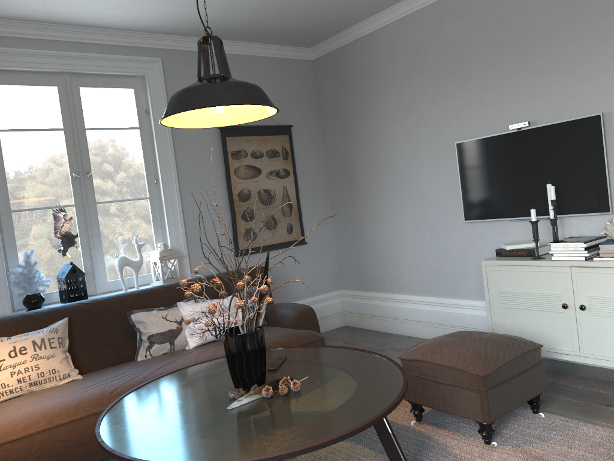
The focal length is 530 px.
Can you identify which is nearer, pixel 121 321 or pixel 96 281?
pixel 121 321

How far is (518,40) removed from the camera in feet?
11.7

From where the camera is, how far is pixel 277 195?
4886 mm

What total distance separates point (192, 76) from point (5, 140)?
153 cm

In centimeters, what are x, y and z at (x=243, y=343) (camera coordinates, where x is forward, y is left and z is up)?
(220, 26, -48)

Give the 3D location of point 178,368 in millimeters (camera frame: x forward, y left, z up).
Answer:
(2764, 669, -736)

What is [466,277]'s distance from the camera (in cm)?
413

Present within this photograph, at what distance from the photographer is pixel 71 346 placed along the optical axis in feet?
10.5

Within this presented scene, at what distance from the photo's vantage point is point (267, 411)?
2042 millimetres

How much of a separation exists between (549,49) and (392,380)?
2.45 meters

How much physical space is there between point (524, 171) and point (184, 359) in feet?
8.28

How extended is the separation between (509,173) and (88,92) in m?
3.13

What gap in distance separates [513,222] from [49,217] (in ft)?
10.8

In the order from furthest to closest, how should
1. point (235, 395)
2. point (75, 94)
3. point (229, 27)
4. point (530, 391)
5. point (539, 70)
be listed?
point (229, 27) → point (75, 94) → point (539, 70) → point (530, 391) → point (235, 395)

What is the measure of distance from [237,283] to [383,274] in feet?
9.18

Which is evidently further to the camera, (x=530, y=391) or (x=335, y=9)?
(x=335, y=9)

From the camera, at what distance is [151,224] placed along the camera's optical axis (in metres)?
4.25

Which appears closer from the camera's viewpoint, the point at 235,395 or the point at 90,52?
the point at 235,395

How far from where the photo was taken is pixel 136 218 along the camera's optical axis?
165 inches

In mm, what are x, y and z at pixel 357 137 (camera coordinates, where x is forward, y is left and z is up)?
(4893, -466, 826)

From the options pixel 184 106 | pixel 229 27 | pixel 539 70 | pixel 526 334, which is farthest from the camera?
pixel 229 27

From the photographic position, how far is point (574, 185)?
3.35m

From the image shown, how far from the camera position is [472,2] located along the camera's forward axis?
3.79 meters
